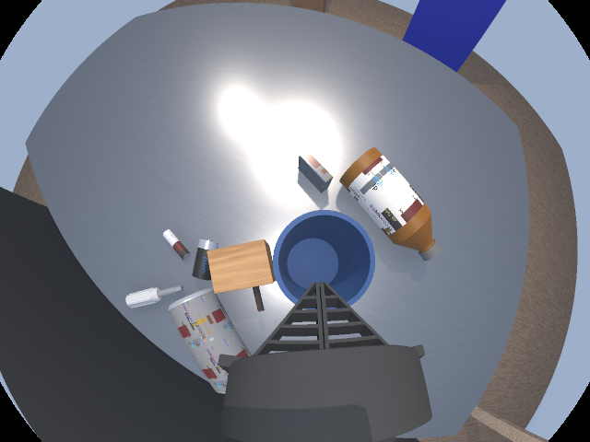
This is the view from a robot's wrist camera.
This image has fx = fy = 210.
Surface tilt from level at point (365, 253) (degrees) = 88
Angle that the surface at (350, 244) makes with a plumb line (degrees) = 3
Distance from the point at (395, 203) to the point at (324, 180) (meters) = 0.090
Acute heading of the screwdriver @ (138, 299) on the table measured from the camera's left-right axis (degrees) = 19
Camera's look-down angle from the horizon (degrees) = 77
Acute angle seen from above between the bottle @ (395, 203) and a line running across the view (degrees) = 50
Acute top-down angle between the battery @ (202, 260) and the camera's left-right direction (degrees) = 80
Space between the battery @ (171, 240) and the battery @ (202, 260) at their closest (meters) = 0.015
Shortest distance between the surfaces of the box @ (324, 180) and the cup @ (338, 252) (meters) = 0.056
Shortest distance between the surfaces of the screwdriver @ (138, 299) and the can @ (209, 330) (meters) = 0.013
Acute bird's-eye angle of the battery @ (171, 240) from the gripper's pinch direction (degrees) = 41
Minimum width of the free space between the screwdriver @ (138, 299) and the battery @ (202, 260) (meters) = 0.025
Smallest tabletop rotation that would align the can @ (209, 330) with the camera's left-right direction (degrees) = 61
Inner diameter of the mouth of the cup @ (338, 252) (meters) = 0.079
